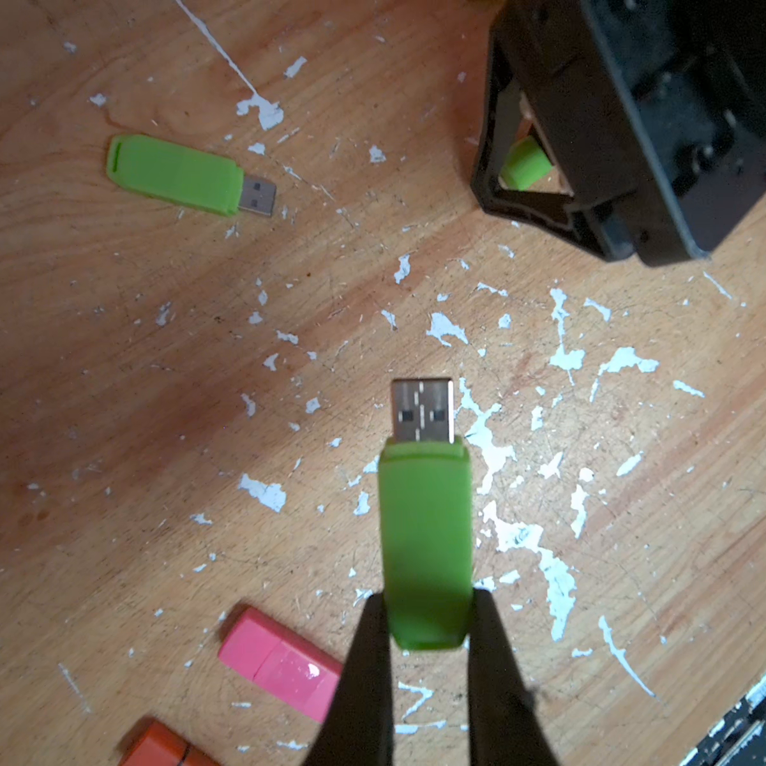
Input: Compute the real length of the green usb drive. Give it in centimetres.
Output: 5.2 centimetres
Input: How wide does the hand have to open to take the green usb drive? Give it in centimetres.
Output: 1.8 centimetres
